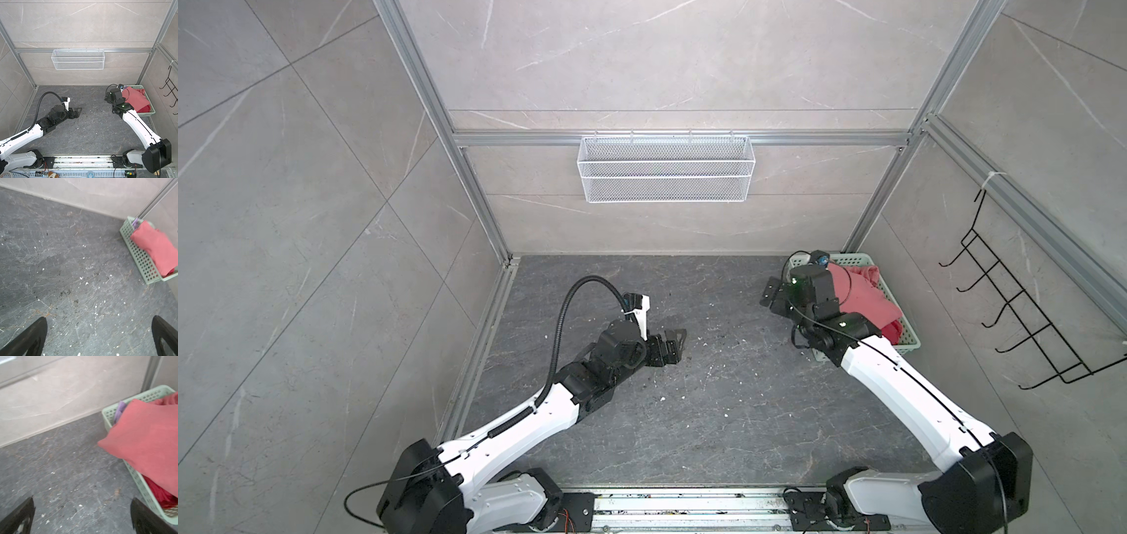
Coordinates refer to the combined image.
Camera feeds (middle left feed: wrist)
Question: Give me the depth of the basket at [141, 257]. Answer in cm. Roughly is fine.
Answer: 48 centimetres

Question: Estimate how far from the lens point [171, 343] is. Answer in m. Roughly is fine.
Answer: 0.07 metres

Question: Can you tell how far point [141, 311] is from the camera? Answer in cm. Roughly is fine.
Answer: 40 centimetres

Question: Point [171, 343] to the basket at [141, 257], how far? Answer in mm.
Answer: 461 millimetres

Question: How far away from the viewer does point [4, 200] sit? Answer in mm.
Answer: 358 millimetres

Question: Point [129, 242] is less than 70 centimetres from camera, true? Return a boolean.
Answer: true

